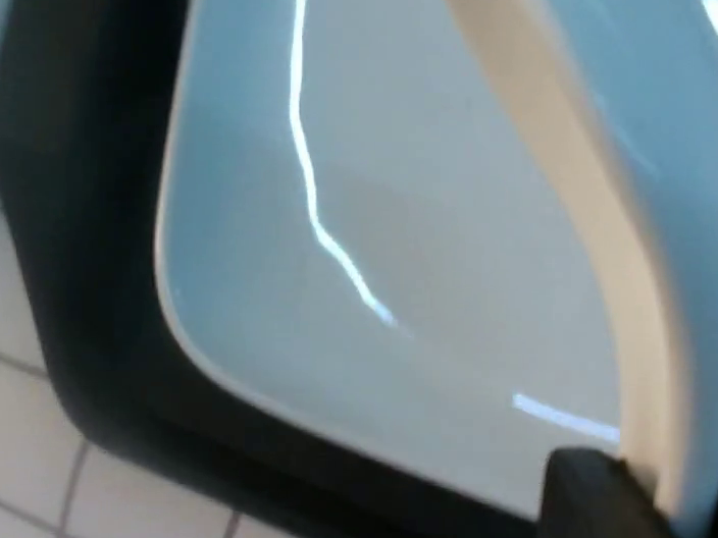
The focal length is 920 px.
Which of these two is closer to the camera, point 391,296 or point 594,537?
point 594,537

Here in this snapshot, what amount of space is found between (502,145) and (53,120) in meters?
0.109

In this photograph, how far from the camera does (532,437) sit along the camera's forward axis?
22.7 centimetres

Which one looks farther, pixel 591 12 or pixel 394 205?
pixel 394 205

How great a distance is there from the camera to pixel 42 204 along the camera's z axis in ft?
0.761

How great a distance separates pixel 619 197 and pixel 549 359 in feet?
0.415

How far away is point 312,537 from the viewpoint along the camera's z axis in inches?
9.61

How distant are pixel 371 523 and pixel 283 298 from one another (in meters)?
0.064

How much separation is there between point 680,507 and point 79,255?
0.182 metres

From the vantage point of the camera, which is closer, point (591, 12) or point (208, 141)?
point (591, 12)

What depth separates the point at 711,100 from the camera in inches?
4.19

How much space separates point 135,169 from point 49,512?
102 mm

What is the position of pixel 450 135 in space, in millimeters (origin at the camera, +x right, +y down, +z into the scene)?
(22, -33, 228)

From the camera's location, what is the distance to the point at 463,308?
0.231 metres

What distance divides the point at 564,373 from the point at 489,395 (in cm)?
1.9

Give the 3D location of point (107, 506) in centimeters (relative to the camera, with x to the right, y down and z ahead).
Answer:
(-7.1, 6.7, 25.7)

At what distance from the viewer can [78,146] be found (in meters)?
0.231

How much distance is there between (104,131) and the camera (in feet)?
0.776

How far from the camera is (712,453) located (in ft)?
0.362

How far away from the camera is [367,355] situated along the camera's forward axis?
0.231 m

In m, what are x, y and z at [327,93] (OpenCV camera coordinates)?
(-0.008, -0.044, 0.231)
